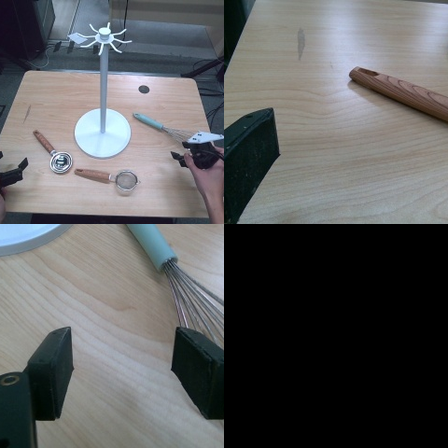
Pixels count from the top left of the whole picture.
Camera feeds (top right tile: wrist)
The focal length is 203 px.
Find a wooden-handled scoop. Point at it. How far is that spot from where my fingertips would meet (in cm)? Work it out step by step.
Where the fingertips would meet: at (374, 115), depth ≈ 11.2 cm
Wooden-handled scoop: at (414, 95), depth ≈ 18.0 cm
Ahead = object depth - fingertip depth = 18.0 - 11.2 = 6.8 cm
Right of the fingertips ≈ 4.2 cm
Down from the fingertips ≈ -1.7 cm
Straight-line distance = sqrt(ahead^2 + right^2 + down^2) = sqrt(6.8^2 + 4.2^2 + (-1.7)^2) = 8.2 cm
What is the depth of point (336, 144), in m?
0.150
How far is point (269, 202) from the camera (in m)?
0.115
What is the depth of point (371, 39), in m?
0.293
